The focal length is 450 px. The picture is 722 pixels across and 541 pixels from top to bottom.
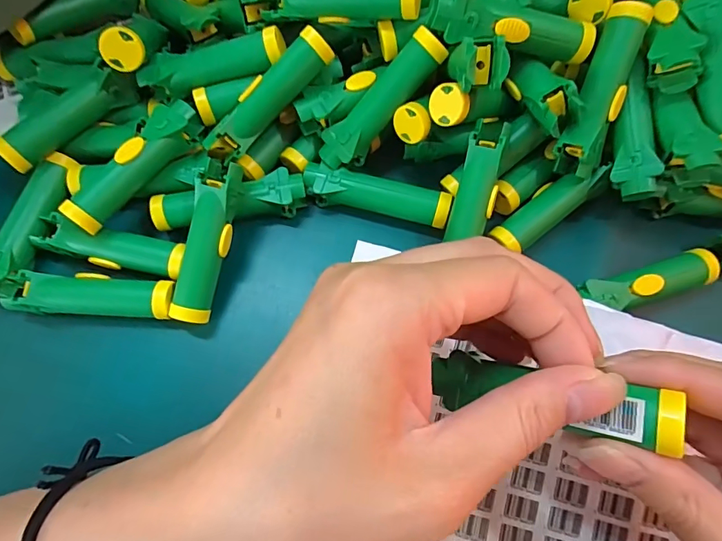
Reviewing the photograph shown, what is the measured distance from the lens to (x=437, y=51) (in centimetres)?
21.8

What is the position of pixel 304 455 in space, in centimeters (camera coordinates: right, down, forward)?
(-1.4, 4.5, 10.9)

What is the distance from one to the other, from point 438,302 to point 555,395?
4.5 cm

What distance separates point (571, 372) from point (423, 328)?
50mm

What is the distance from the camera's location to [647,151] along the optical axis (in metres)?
0.220

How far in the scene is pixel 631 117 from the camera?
0.224m

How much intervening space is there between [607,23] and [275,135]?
177mm

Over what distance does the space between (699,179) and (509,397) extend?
6.68 inches

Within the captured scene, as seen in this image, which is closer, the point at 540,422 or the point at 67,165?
the point at 540,422

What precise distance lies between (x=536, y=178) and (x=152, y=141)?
20.2 cm

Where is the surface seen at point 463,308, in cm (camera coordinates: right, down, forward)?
(2.7, 1.0, 11.9)

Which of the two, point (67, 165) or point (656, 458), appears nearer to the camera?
point (656, 458)

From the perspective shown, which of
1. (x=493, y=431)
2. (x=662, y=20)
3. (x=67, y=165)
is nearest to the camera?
(x=493, y=431)

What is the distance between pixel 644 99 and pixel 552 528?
211 mm

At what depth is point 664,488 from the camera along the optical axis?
13.3 cm

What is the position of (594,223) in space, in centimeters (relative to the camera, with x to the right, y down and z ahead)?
(13.3, -2.7, 25.4)

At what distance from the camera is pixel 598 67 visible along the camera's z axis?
219mm

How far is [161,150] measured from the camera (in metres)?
0.232

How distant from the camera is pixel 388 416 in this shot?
0.111 meters

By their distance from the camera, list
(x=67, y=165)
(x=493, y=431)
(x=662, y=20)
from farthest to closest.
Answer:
1. (x=67, y=165)
2. (x=662, y=20)
3. (x=493, y=431)

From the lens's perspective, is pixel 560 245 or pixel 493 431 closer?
pixel 493 431

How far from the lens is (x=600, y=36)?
21.9 cm

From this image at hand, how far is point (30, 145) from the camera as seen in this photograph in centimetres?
23.4
